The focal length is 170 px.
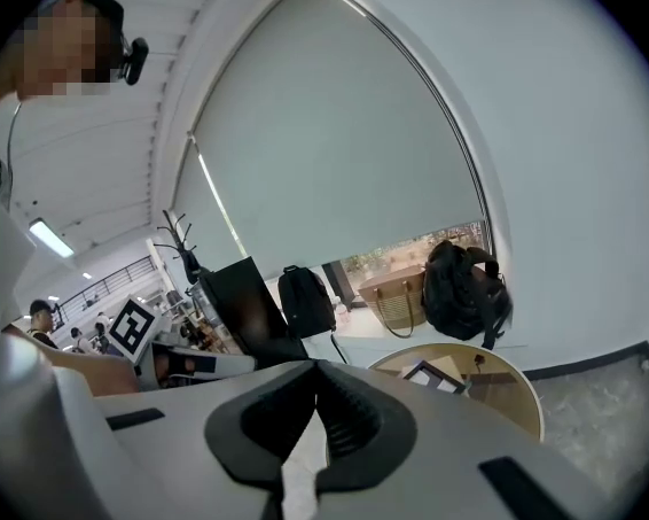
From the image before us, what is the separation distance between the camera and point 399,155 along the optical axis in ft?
2.358

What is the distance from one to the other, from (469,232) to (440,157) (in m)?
0.387

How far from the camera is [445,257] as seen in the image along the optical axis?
0.547 m

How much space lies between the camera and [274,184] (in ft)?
3.773

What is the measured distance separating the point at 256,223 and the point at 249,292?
59.0cm

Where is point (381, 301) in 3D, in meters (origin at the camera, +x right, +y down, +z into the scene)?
(0.288, 0.205, 0.841)

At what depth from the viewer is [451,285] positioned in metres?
0.485

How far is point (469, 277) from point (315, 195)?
2.848 ft

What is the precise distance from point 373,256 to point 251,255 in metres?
1.096

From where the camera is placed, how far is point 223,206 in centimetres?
157.1

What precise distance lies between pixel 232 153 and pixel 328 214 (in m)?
1.060

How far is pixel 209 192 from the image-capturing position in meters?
1.641

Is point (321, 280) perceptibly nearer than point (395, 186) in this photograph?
No

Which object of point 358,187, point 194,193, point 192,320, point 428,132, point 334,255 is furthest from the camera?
point 192,320

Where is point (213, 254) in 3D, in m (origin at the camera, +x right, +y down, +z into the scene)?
(-1.444, -0.096, 2.031)

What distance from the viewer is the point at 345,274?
130.2 cm

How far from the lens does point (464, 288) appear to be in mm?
479

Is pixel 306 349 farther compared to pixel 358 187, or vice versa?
pixel 306 349

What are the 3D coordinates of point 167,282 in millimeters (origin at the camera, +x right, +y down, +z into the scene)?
(-3888, 497, 3364)

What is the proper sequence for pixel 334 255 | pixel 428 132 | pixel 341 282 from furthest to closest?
pixel 341 282
pixel 334 255
pixel 428 132

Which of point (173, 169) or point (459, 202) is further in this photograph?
point (173, 169)

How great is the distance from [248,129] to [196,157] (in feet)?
3.368

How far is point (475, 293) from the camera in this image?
473mm
